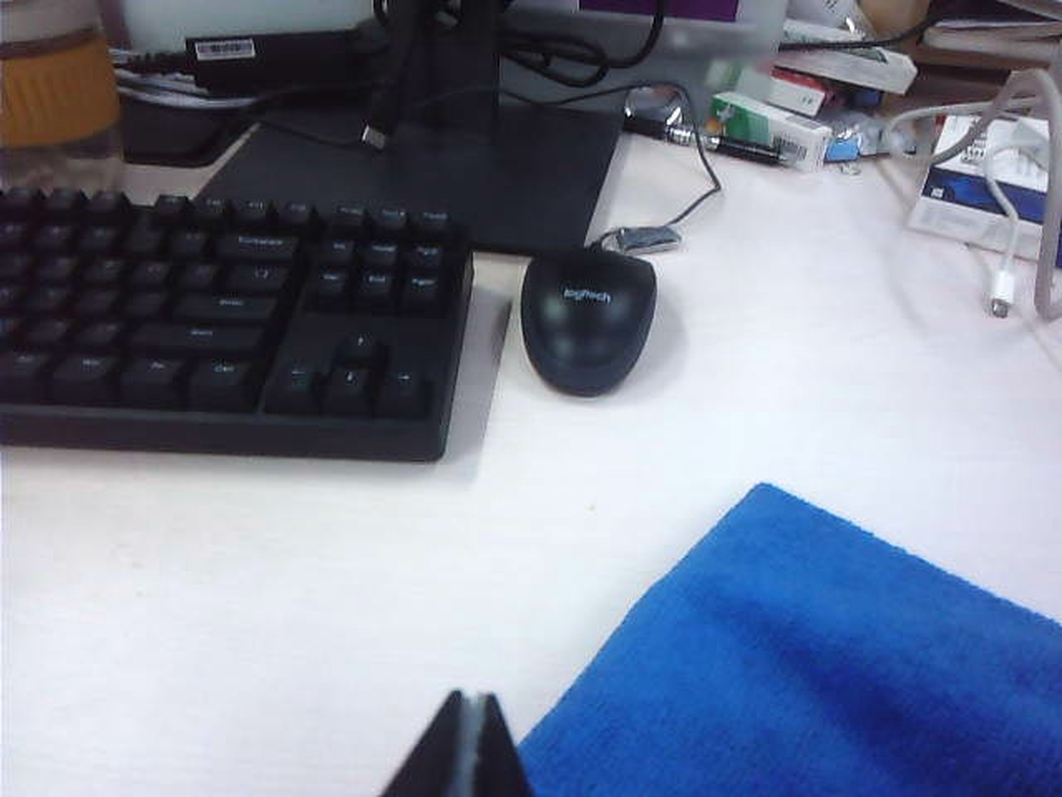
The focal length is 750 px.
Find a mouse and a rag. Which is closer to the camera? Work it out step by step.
Mouse: pixel (588, 319), depth ≈ 31.8 cm
Rag: pixel (812, 666), depth ≈ 19.9 cm
Comparison: 19.9 < 31.8
Closer to the camera: rag
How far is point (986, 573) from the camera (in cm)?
26.3
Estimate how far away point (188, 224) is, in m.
0.34
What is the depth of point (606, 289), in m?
0.33
